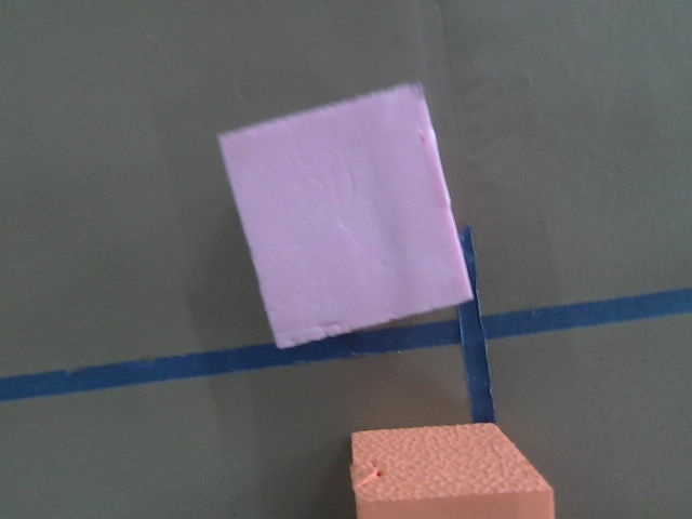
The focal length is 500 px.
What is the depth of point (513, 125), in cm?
20.3
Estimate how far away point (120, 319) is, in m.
0.206
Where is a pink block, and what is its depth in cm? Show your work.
Position in the image: (346, 228)
Edges: (319, 108), (376, 324)
Apparent size = sqrt((376 - 319)^2 + (324 - 108)^2) = 223 px
True size: about 6.5 cm
Depth = focal length * true size / apparent size = 500 * 6.5 / 223 = 14.6 cm
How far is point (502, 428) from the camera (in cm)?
20.5
